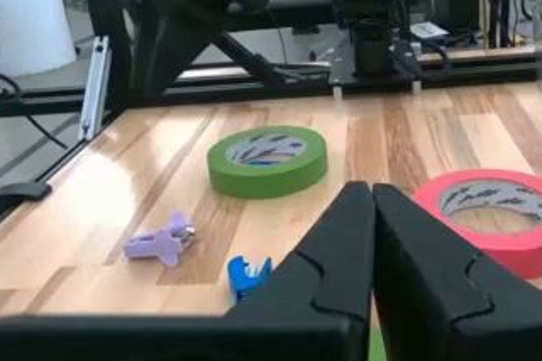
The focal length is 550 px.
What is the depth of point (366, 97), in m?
0.741
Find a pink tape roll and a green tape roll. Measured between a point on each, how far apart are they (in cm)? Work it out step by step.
Pink tape roll: pixel (534, 251), depth ≈ 36.0 cm
Green tape roll: pixel (268, 161), depth ≈ 52.5 cm
Gap across the image ≈ 19.5 cm
Depth gap = 52.5 - 36.0 = 16.5 cm
Straight-line distance = √(gap across the image² + depth gap²) = √(19.5² + 16.5²) = 25.5 cm
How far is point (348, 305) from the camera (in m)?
0.060
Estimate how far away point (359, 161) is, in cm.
55.7
